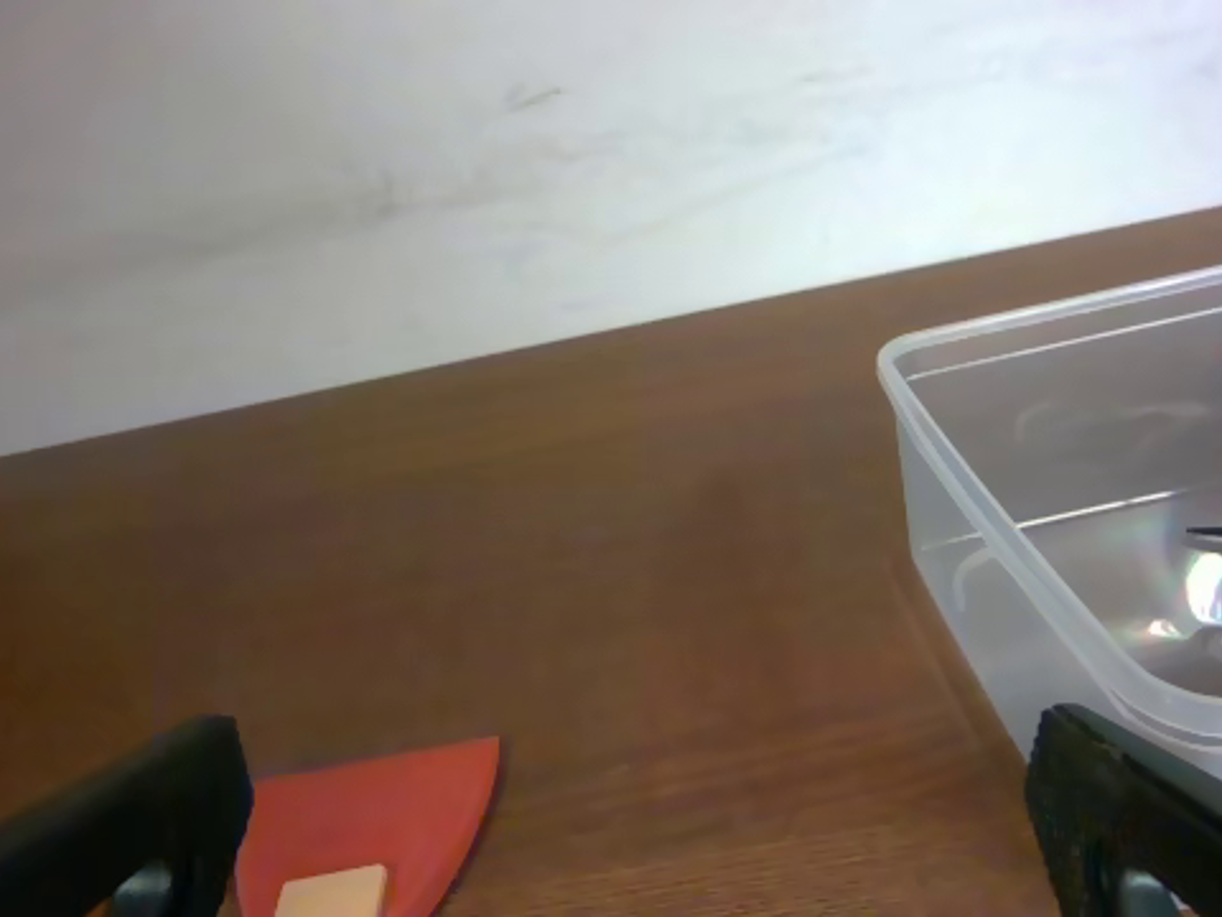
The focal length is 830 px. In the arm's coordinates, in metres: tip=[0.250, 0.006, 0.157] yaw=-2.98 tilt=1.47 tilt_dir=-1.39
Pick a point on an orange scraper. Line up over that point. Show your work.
Orange scraper: pixel (383, 811)
Spot straight below the gripper: below the picture
Error right in the picture ≈ -0.121 m
Error up in the picture ≈ 0.114 m
Picture right, in the arm's axes = (cos(yaw), sin(yaw)) = (cos(-2.98), sin(-2.98)) = (-0.987, -0.161)
Picture up, in the arm's axes = (-sin(yaw), cos(yaw)) = (0.161, -0.987)
Move = error right × picture right + error up × picture up = -0.121 × (-0.987, -0.161) + 0.114 × (0.161, -0.987) = (0.138, -0.093) m
Target = tip + move = (0.250, 0.006) + (0.138, -0.093) = (0.388, -0.087) m
Distance to move = √(0.138² + (-0.093)²) = 0.166 m
Lined up to begin with (within 0.02 m)? 0.166 ≥ 0.02, so no
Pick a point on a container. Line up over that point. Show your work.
Container: pixel (1215, 396)
Spot straight below the gripper: below the picture
Error right in the picture ≈ 0.209 m
Error up in the picture ≈ 0.228 m
Picture right, in the arm's axes = (cos(yaw), sin(yaw)) = (cos(-2.98), sin(-2.98)) = (-0.987, -0.161)
Picture up, in the arm's axes = (-sin(yaw), cos(yaw)) = (0.161, -0.987)
Move = error right × picture right + error up × picture up = 0.209 × (-0.987, -0.161) + 0.228 × (0.161, -0.987) = (-0.170, -0.259) m
Target = tip + move = (0.250, 0.006) + (-0.170, -0.259) = (0.080, -0.253) m
Distance to move = √((-0.170)² + (-0.259)²) = 0.310 m
Lined up to begin with (within 0.02 m)? 0.310 ≥ 0.02, so no
